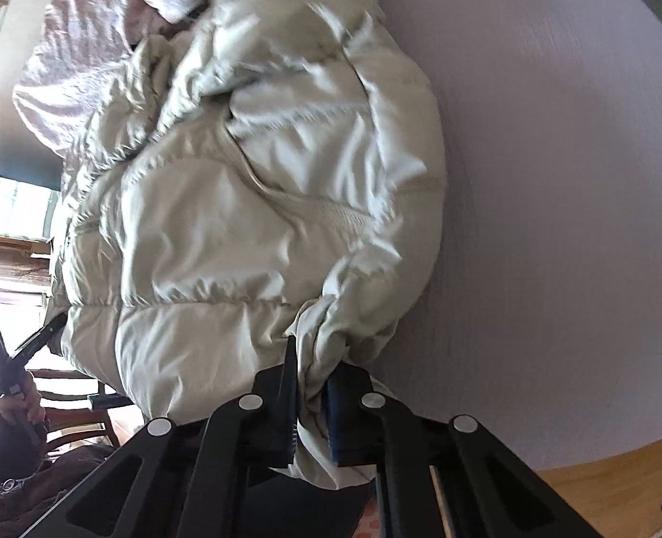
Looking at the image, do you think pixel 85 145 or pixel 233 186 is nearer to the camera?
pixel 233 186

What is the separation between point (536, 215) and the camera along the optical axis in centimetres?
12.6

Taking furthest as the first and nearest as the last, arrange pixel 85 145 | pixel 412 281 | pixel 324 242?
pixel 85 145 > pixel 324 242 > pixel 412 281

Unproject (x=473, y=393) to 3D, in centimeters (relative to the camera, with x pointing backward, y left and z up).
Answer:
(-13.8, -7.9, -6.7)

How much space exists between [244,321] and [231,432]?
92 millimetres

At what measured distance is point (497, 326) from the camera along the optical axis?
0.13 metres

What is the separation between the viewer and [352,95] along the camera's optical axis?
0.14 metres

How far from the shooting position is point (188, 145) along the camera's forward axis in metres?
0.18

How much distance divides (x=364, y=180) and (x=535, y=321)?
11.3cm

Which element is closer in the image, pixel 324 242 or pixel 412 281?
pixel 412 281

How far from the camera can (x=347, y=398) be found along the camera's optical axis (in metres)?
0.08

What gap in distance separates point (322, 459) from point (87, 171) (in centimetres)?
40.5

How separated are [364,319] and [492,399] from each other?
95mm

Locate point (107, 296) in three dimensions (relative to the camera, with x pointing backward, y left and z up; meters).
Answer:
(-0.245, 0.231, -0.029)

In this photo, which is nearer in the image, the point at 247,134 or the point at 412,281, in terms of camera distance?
the point at 412,281

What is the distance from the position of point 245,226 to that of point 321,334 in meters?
0.09

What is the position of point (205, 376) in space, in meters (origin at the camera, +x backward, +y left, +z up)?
(-0.145, 0.068, -0.059)

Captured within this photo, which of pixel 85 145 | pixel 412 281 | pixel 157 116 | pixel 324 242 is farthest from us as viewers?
pixel 85 145

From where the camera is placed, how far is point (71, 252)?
256 mm

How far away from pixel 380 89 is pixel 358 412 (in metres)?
0.14

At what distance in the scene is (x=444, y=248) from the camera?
0.15 m

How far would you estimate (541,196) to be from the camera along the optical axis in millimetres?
124

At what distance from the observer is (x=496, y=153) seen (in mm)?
133
